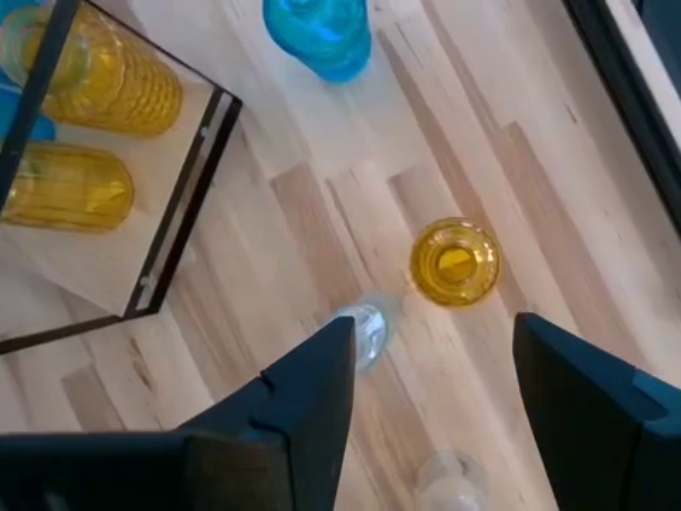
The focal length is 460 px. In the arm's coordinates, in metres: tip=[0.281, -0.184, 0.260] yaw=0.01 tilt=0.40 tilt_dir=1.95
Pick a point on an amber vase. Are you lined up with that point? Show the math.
Amber vase: pixel (454, 266)
Going straight down, the gripper lands at: (451, 288)
Error right in the image ≈ 0.002 m
Error up in the image ≈ 0.014 m
Image right, in the arm's axes = (cos(yaw), sin(yaw)) = (cos(0.01), sin(0.01)) = (1.000, 0.010)
Image up, in the arm's axes = (-sin(yaw), cos(yaw)) = (-0.010, 1.000)
Move = error right * image right + error up * image up = 0.002 * (1.000, 0.010) + 0.014 * (-0.010, 1.000) = (0.002, 0.014) m
Goal = tip + move = (0.281, -0.184) + (0.002, 0.014) = (0.283, -0.170) m
Length of the move = sqrt(0.002^2 + 0.014^2) = 0.014 m
Lined up (within 0.02 m)? 0.014 < 0.02, so yes
